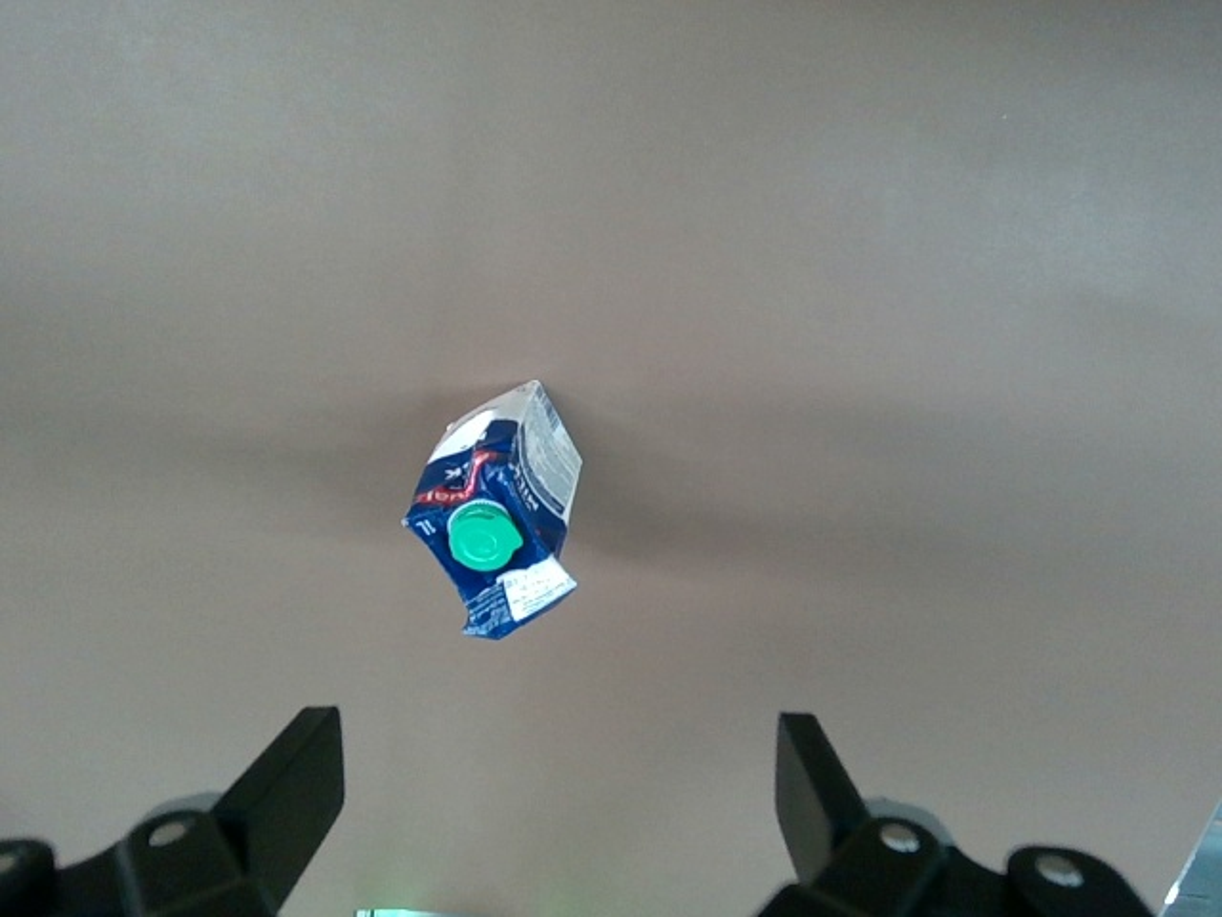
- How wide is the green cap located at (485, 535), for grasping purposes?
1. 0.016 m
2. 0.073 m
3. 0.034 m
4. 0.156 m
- 3
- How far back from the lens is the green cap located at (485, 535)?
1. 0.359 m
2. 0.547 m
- 1
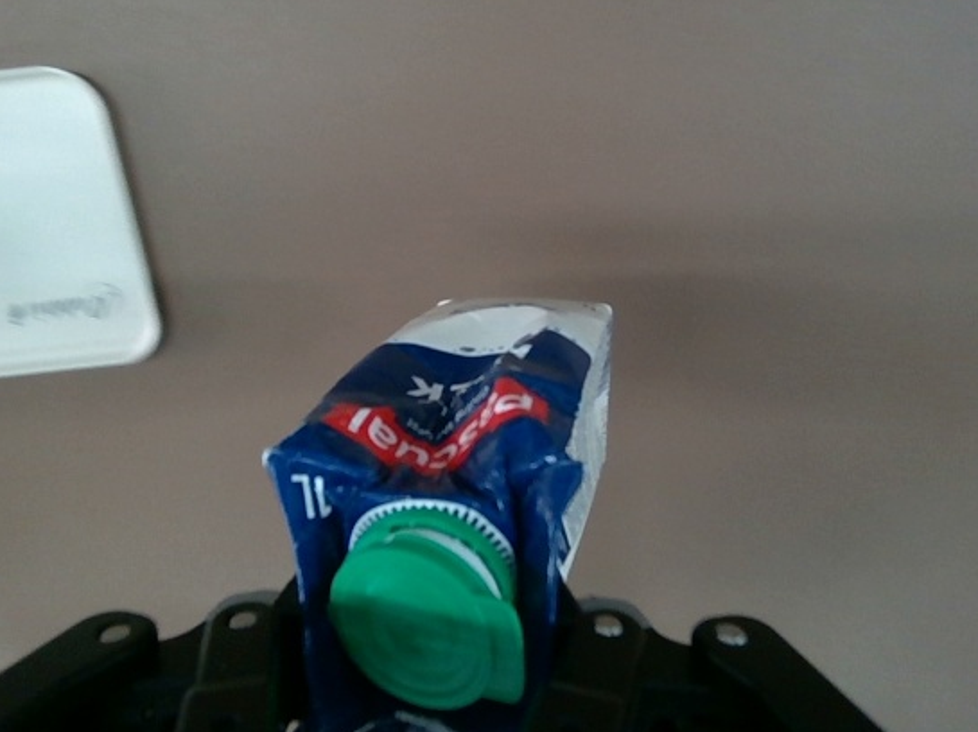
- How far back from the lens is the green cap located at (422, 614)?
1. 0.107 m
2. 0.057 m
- 1
